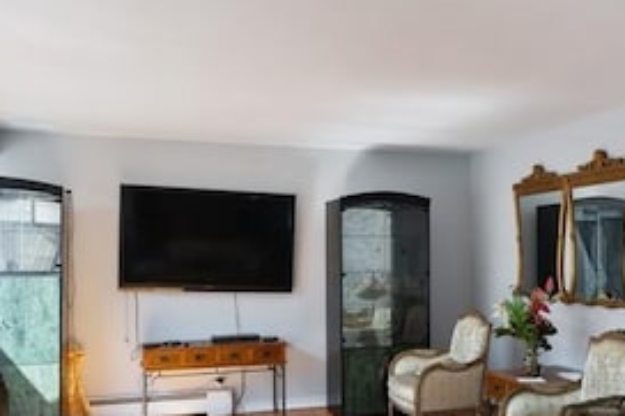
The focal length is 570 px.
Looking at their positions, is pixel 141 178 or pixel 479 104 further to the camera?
pixel 141 178

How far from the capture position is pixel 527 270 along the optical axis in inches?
186

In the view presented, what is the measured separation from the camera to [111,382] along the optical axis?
4.88 meters

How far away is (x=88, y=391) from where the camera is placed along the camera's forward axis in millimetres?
4823

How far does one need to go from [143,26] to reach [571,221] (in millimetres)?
3352

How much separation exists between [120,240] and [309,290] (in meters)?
1.71

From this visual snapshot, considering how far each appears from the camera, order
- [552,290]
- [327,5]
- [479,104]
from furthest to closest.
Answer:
[552,290] → [479,104] → [327,5]

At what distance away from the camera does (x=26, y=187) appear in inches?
172

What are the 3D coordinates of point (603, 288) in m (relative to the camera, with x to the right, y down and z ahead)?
(2.11, 0.58, 3.94)

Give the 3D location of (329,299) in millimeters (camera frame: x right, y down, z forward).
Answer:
(184, 852, 5197)

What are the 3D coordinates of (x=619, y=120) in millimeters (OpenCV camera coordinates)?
(2149, -602, 3842)

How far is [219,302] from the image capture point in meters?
5.13

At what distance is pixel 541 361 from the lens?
180 inches

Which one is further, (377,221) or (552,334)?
(377,221)

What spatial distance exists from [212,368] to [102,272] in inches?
49.1

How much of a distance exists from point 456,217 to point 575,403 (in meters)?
2.69

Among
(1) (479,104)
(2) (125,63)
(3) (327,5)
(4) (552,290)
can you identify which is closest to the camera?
(3) (327,5)

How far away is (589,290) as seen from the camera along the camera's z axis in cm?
407

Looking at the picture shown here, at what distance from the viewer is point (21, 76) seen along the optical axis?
3.25 m

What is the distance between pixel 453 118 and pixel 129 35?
2387 millimetres

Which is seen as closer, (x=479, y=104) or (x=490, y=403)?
(x=479, y=104)

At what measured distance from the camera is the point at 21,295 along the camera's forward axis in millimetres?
4313

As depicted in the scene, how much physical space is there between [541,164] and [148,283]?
3447mm
